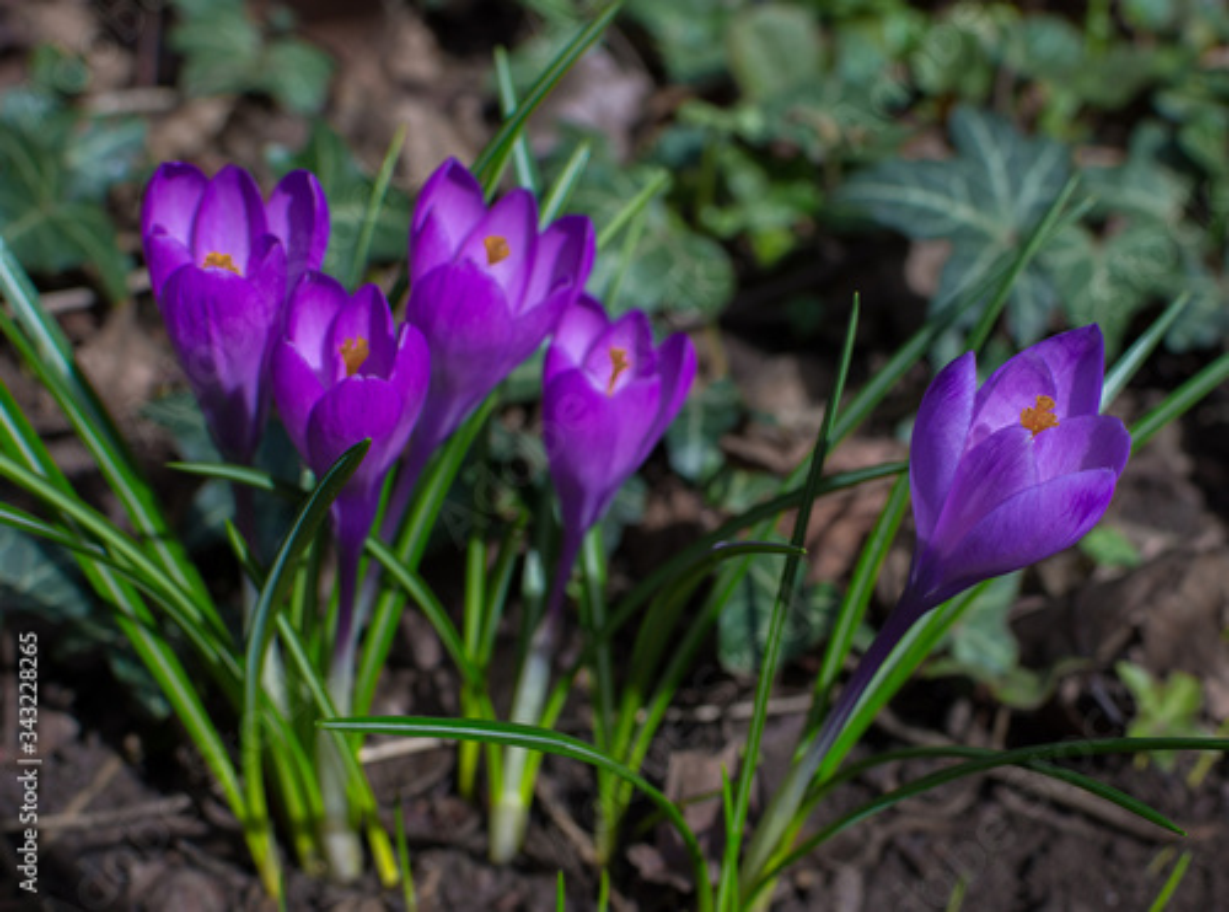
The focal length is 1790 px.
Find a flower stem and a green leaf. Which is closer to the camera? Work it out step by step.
Flower stem: pixel (529, 716), depth ≈ 38.0 cm
Green leaf: pixel (974, 207), depth ≈ 52.8 cm
Comparison: 38.0 < 52.8
Closer to the camera: flower stem
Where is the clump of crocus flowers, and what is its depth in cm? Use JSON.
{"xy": [409, 362], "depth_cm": 30.2}
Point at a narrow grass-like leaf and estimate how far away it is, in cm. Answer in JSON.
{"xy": [264, 632], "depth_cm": 32.7}
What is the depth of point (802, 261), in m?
0.59
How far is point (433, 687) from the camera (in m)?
0.43
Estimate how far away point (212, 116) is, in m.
0.62
